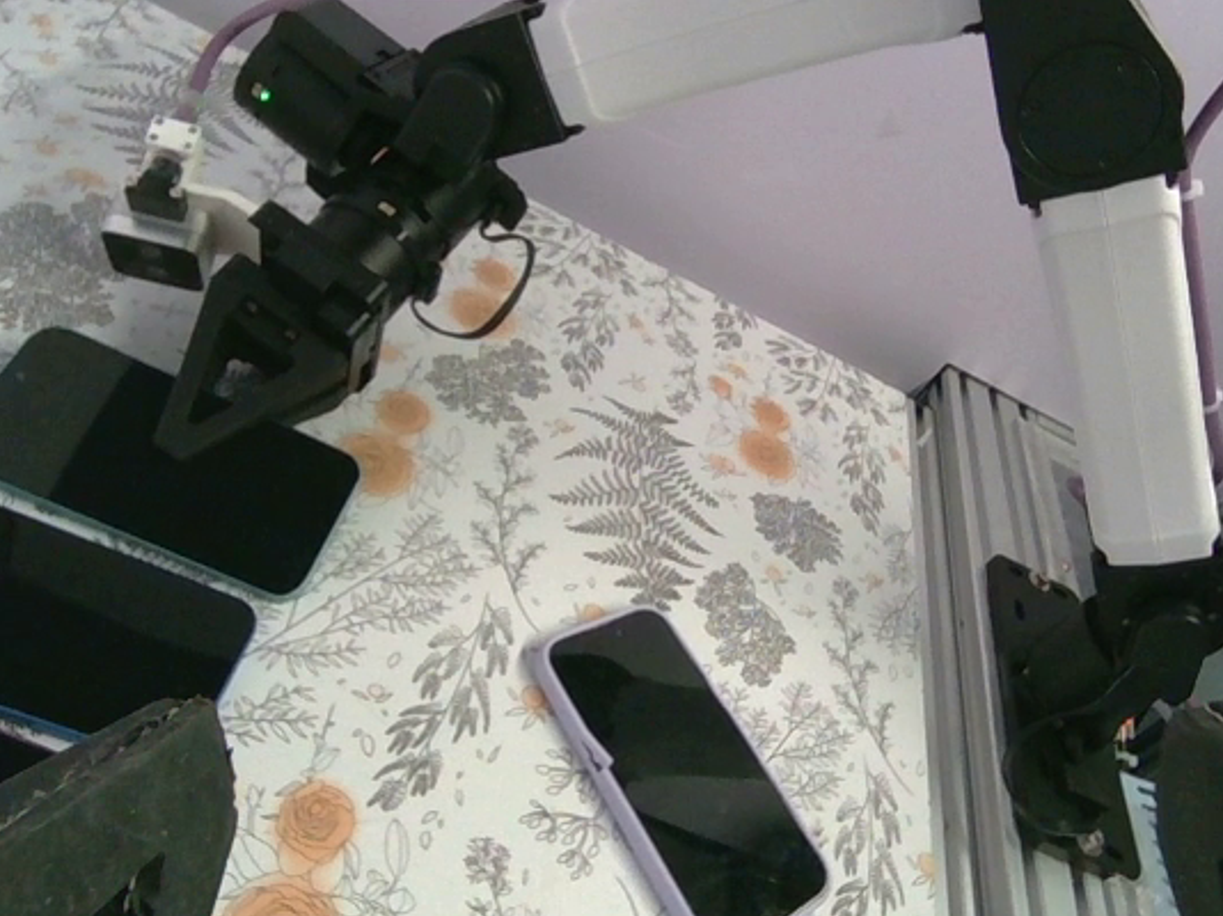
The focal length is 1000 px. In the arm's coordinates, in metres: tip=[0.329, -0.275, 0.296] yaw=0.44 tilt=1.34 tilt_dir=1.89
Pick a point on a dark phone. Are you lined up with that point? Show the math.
Dark phone: pixel (239, 509)
Going straight down, the gripper lands: below the image
Gap right in the image ~ -0.080 m
Gap up in the image ~ 0.240 m
Image right, in the arm's axes = (cos(yaw), sin(yaw)) = (cos(0.44), sin(0.44)) = (0.905, 0.426)
Image up, in the arm's axes = (-sin(yaw), cos(yaw)) = (-0.426, 0.905)
Move = gap right * image right + gap up * image up = -0.080 * (0.905, 0.426) + 0.240 * (-0.426, 0.905) = (-0.175, 0.183) m
New position = tip + move = (0.329, -0.275) + (-0.175, 0.183) = (0.154, -0.092) m
Length of the move = sqrt((-0.175)**2 + 0.183**2) = 0.253 m
Lined up (within 0.02 m)? 0.253 >= 0.02, so no
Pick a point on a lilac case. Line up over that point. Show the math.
Lilac case: pixel (589, 754)
Going straight down, the gripper lands: below the image
Gap right in the image ~ 0.086 m
Gap up in the image ~ 0.172 m
Image right, in the arm's axes = (cos(yaw), sin(yaw)) = (cos(0.44), sin(0.44)) = (0.905, 0.426)
Image up, in the arm's axes = (-sin(yaw), cos(yaw)) = (-0.426, 0.905)
Move = gap right * image right + gap up * image up = 0.086 * (0.905, 0.426) + 0.172 * (-0.426, 0.905) = (0.005, 0.192) m
New position = tip + move = (0.329, -0.275) + (0.005, 0.192) = (0.334, -0.083) m
Length of the move = sqrt(0.005**2 + 0.192**2) = 0.192 m
Lined up to begin with (within 0.02 m)? 0.192 >= 0.02, so no
